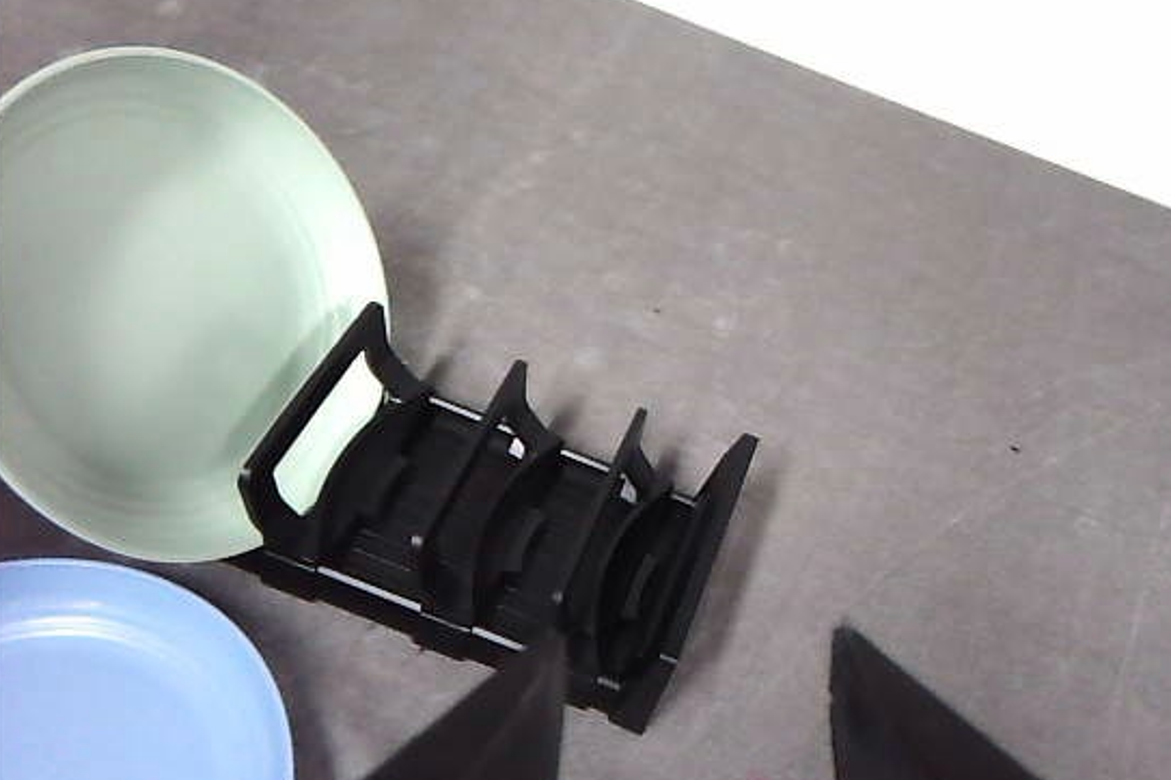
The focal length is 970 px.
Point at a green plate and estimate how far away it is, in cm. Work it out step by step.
Position in the image: (186, 255)
Edge pixels: (186, 54), (186, 559)
Size in the image = 559 - 54 = 505 px
Real size: about 19.6 cm
Depth = focal length * real size / size in the image = 970 * 19.6 / 505 = 37.6 cm
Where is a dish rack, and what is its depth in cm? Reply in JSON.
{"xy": [441, 550], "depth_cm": 43.3}
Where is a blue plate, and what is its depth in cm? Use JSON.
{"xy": [139, 757], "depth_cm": 37.3}
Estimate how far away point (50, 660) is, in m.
0.385
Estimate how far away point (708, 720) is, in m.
0.438
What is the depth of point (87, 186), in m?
0.361
